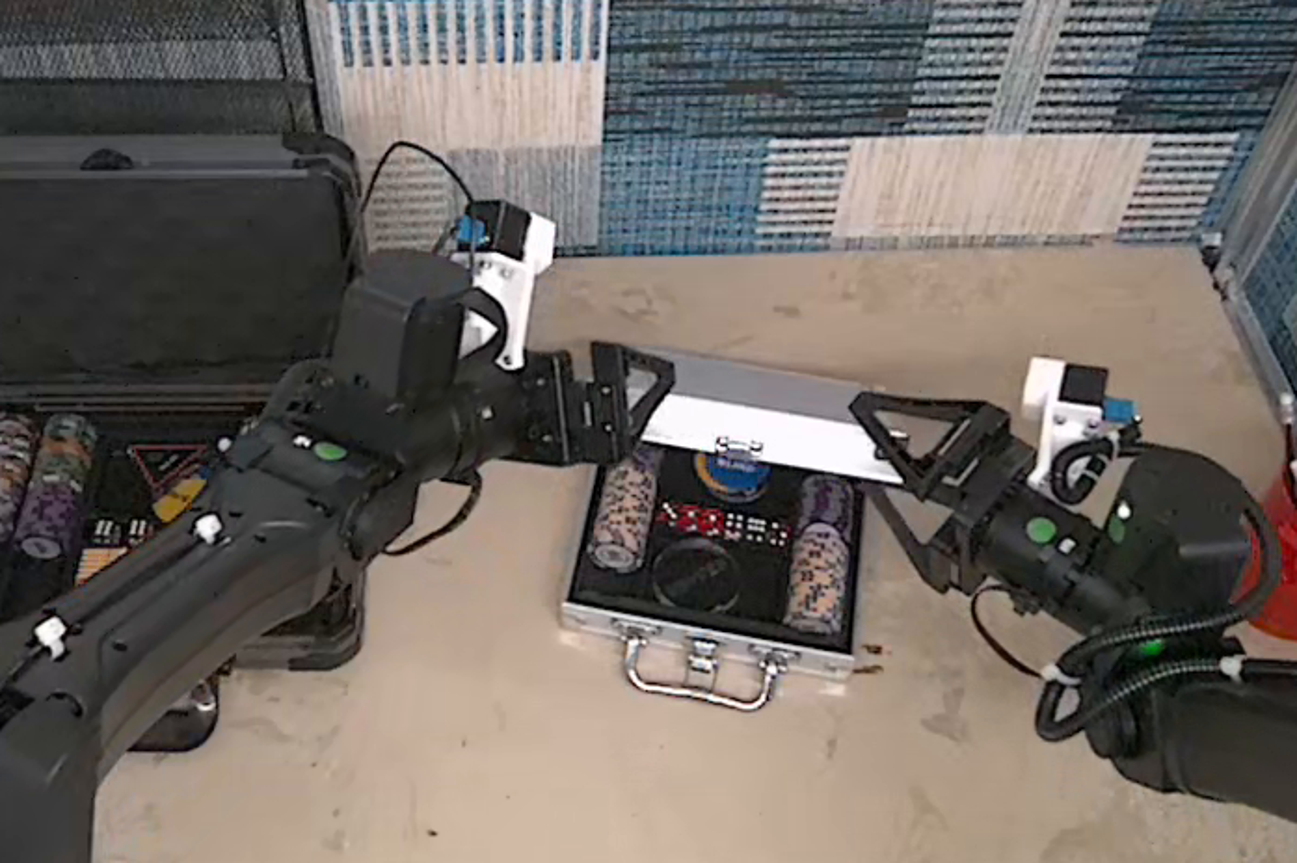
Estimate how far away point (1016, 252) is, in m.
1.25
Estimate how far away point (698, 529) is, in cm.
104.0
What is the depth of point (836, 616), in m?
0.97
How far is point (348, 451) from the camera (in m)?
0.68
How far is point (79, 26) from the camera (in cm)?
108.0
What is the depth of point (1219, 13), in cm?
108.8
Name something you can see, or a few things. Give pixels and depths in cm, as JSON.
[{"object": "dark grey poker case", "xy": [82, 317], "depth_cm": 102.3}, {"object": "red dice row", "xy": [676, 514], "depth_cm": 104.1}, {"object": "purple mixed chip stack", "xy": [49, 512], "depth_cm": 102.1}]
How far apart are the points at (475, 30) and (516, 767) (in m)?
0.56
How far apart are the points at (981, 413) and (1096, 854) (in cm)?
32.3
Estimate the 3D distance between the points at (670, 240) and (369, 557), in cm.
66.9
